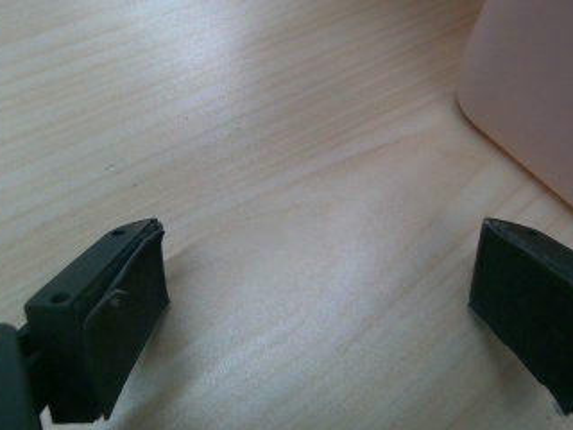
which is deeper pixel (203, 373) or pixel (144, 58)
Pixel (144, 58)

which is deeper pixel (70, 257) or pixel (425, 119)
Pixel (425, 119)

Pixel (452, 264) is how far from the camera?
0.109 m

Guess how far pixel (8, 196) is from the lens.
0.116 m

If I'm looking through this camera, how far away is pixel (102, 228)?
0.112 m

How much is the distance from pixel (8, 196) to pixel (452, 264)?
0.132 m

